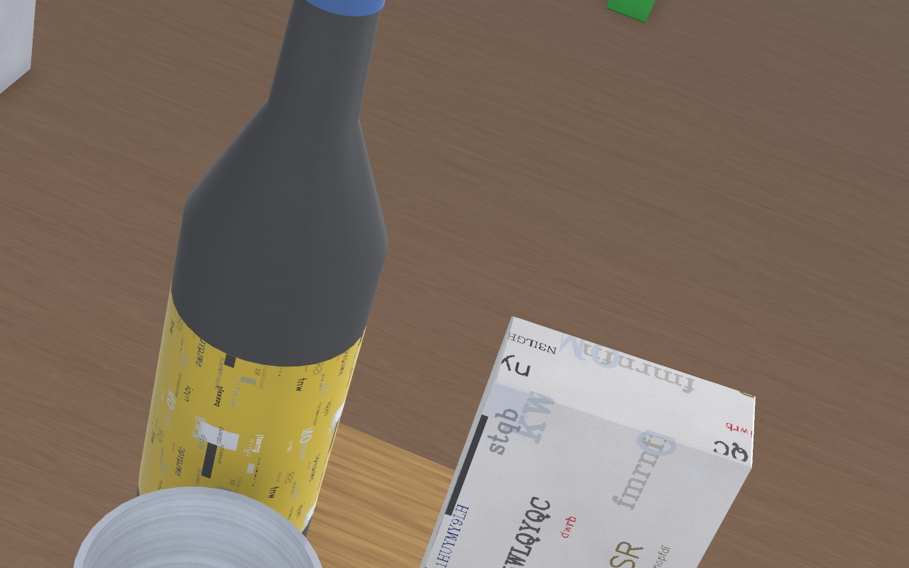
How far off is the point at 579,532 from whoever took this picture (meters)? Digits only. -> 0.53
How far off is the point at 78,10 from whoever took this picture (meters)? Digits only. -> 2.49
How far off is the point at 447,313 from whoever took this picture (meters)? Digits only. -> 2.11
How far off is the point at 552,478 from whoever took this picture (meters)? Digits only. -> 0.52
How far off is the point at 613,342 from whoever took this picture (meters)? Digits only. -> 2.16
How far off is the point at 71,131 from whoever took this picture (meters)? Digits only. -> 2.22
